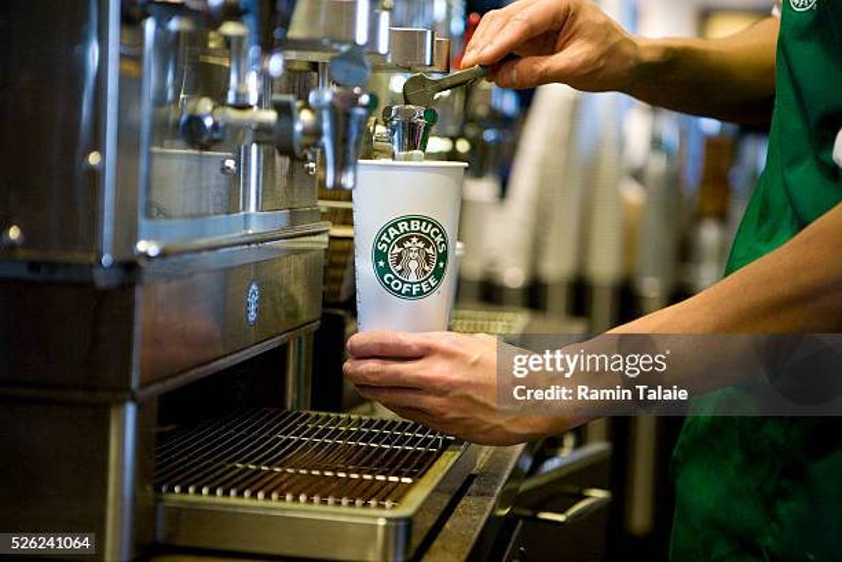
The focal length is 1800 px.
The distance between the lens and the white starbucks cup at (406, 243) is 4.5 ft.
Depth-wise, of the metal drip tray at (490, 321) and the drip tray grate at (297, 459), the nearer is the drip tray grate.
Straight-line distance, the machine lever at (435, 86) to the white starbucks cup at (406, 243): 0.6 ft.
